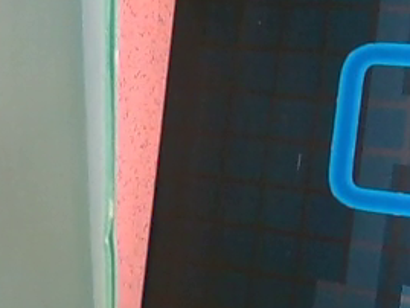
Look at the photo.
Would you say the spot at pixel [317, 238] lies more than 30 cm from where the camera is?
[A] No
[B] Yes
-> [B]
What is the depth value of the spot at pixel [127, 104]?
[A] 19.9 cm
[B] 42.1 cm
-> [B]
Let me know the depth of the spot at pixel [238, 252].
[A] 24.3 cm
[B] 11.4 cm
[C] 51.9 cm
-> [C]
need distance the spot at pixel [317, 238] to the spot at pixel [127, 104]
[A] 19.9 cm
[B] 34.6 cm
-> [A]
